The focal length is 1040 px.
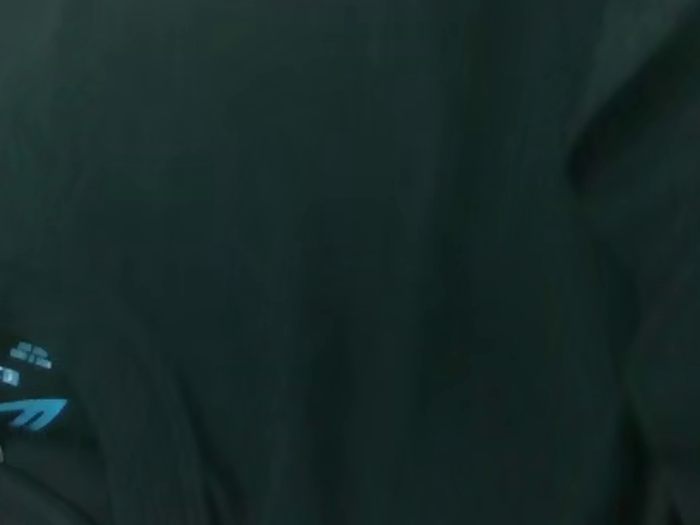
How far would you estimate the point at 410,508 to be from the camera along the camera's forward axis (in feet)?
0.798

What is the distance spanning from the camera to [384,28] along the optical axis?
267mm

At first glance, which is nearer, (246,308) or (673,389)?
(673,389)

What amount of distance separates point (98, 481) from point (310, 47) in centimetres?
13.4

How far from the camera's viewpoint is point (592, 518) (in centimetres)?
22.1

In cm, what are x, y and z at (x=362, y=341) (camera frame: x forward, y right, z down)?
(25.7, 0.3, 1.9)

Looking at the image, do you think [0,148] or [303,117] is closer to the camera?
[303,117]

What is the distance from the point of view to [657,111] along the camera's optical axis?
226mm

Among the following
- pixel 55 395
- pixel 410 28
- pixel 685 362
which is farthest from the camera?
pixel 55 395

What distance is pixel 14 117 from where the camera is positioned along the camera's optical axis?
0.339 m

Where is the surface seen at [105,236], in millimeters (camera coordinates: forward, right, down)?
(309, -73, -8)

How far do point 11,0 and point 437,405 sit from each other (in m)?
0.212

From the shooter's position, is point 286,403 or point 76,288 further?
point 76,288

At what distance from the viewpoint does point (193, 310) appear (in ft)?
0.941

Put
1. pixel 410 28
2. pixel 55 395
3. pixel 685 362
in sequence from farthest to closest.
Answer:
1. pixel 55 395
2. pixel 410 28
3. pixel 685 362

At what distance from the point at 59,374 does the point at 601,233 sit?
0.547 feet

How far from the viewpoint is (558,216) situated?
235 millimetres

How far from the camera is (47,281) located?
0.319 metres

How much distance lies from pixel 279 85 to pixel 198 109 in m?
0.028

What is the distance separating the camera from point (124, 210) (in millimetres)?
307

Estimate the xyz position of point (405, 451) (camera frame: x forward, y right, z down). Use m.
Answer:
(0.246, 0.013, 0.044)

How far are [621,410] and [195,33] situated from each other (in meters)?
0.163

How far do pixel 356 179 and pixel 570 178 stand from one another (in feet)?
0.186
